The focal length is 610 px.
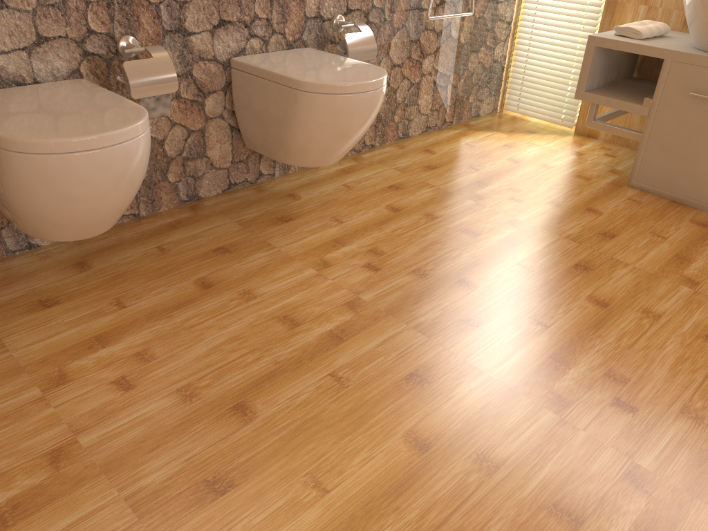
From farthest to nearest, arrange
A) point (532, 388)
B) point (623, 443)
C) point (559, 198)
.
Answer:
point (559, 198)
point (532, 388)
point (623, 443)

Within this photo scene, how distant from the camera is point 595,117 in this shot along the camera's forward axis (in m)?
2.71

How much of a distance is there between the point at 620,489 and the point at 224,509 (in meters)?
0.79

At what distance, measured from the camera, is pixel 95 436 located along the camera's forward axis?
129 cm

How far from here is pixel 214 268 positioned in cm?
190

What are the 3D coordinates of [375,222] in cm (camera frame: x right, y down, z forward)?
(8, -15, 222)

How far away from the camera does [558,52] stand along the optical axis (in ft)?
10.5

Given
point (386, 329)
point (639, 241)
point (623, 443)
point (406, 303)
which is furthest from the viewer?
point (639, 241)

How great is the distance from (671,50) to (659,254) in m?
0.84

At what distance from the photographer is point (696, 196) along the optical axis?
246 cm

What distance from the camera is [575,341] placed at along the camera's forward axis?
1.66 m

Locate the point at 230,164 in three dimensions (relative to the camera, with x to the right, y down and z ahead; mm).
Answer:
(-467, -383, 2319)

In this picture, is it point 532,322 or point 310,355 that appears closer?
point 310,355

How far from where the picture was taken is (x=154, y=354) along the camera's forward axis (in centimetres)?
153

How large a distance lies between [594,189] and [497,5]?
45.2 inches

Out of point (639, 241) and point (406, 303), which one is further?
point (639, 241)

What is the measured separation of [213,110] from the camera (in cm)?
217

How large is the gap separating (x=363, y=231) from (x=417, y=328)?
1.91ft

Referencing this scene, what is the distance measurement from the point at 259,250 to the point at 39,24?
0.89 m

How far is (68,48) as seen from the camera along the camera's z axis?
1754 mm

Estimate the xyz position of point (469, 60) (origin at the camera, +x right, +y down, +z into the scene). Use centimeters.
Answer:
(59, -104, 312)

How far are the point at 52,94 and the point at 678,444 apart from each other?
1.77 meters
